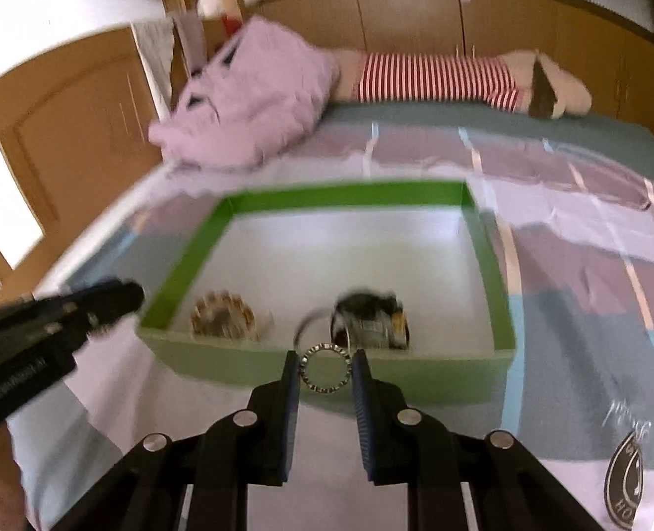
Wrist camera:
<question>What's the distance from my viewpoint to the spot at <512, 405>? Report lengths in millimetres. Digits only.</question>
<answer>181</answer>
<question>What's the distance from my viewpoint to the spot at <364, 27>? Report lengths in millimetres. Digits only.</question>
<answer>904</answer>
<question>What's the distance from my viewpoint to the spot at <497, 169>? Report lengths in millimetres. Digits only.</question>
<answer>441</answer>
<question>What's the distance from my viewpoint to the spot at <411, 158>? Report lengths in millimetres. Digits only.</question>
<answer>506</answer>
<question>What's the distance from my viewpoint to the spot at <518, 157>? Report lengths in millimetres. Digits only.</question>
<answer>463</answer>
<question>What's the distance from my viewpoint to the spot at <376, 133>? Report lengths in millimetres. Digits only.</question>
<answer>624</answer>
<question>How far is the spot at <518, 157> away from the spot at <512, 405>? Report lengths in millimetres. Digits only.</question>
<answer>471</answer>
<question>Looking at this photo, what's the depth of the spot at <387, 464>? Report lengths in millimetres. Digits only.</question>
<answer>63</answer>
